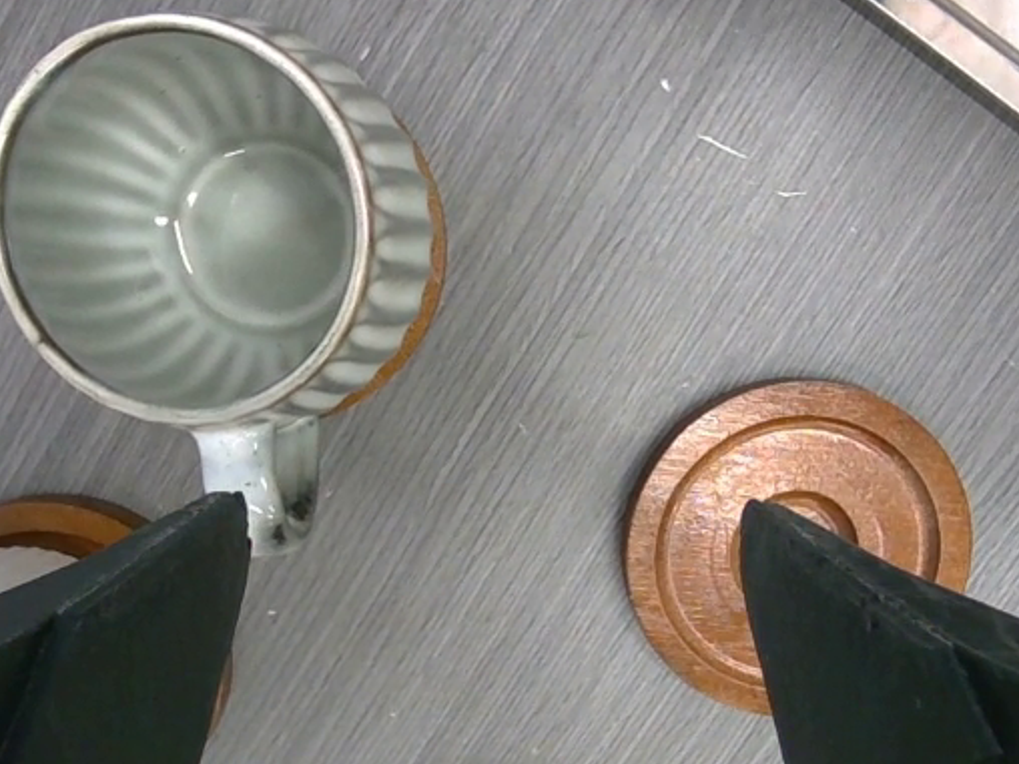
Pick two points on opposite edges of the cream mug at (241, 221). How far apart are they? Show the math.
Physical size ≈ 9.2 cm
Endpoints: (86, 392), (364, 87)
Apparent size = √((364 - 86)² + (392 - 87)²) = 413 px
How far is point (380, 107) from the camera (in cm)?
20.8
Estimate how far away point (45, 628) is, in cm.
8.6
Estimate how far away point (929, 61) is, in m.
0.26
